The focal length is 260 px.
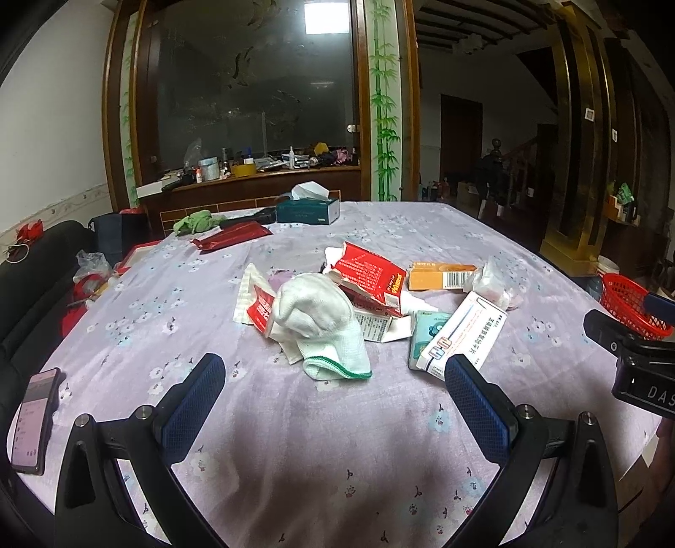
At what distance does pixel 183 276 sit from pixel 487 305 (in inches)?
18.52

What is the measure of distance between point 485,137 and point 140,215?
5489mm

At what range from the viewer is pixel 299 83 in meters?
1.033

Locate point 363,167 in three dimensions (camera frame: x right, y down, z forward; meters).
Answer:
(0.131, -0.545, 1.166)

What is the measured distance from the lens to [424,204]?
32.56 inches

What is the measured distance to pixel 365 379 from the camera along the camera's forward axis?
22.2 cm

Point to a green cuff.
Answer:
(321, 321)

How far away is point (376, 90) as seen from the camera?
107.6 cm

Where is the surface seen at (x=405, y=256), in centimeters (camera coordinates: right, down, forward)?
(12.5, -4.3, 45.5)

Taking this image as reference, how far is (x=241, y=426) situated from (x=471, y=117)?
5591 mm

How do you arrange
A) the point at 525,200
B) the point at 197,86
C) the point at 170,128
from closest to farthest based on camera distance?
the point at 197,86 → the point at 170,128 → the point at 525,200

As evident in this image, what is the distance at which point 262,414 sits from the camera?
0.189 m

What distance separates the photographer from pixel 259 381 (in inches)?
8.68

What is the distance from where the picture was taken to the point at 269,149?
1184 millimetres

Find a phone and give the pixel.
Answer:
(36,417)

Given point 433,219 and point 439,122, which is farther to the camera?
point 439,122

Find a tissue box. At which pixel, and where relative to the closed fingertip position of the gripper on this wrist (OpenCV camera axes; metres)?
[308,210], offset (-0.066, -0.207, 0.486)

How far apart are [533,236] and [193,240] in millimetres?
2914

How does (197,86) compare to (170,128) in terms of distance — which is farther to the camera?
(170,128)

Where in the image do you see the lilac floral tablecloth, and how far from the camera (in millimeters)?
(338, 464), 149 millimeters

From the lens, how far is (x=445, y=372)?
4.22 inches
